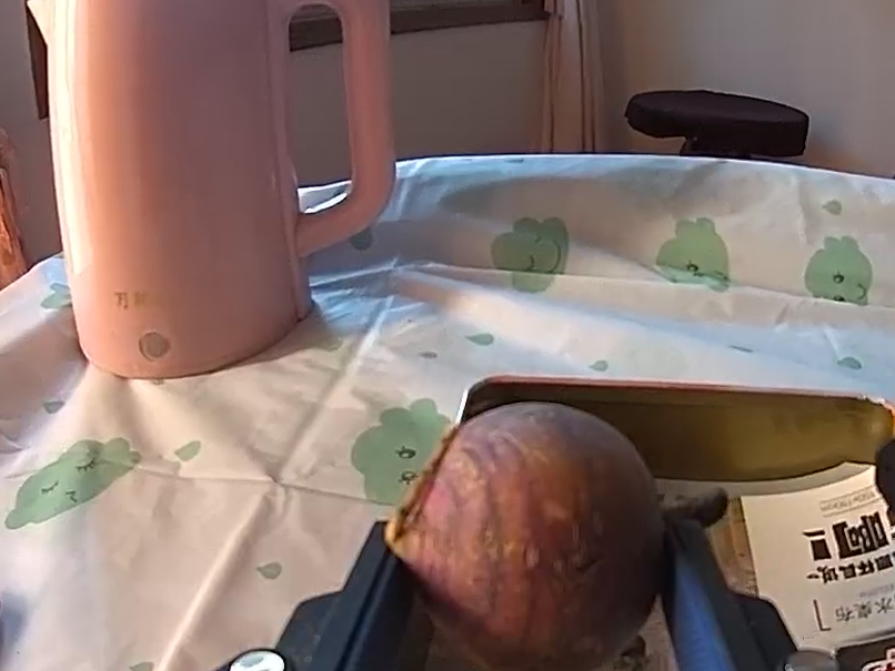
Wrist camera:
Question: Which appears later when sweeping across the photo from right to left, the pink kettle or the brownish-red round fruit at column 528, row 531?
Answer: The pink kettle

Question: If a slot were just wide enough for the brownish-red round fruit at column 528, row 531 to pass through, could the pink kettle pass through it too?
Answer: No

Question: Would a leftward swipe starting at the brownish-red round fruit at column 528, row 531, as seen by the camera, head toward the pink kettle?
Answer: Yes

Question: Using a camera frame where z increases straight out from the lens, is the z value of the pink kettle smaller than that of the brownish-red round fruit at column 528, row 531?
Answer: No

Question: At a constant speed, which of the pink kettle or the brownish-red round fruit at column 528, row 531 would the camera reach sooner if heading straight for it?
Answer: The brownish-red round fruit

